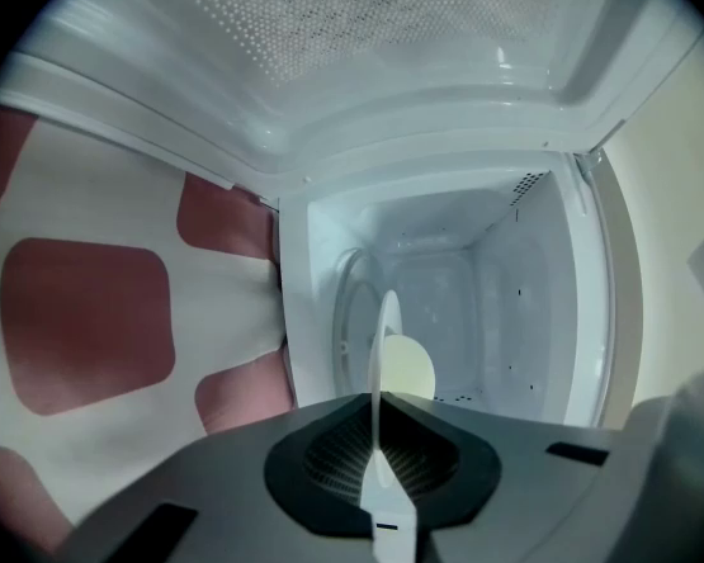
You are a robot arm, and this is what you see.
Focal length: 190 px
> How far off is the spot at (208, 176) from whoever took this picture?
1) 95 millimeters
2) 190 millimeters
1
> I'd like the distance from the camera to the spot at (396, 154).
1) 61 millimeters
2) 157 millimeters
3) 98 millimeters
3
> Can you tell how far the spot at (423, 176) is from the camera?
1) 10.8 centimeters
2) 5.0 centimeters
1
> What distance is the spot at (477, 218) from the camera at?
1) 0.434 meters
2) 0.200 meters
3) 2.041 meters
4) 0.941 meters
2
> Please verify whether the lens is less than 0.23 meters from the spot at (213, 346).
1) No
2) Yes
2
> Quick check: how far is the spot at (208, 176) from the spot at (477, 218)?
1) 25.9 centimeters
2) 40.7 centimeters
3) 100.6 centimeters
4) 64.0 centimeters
1
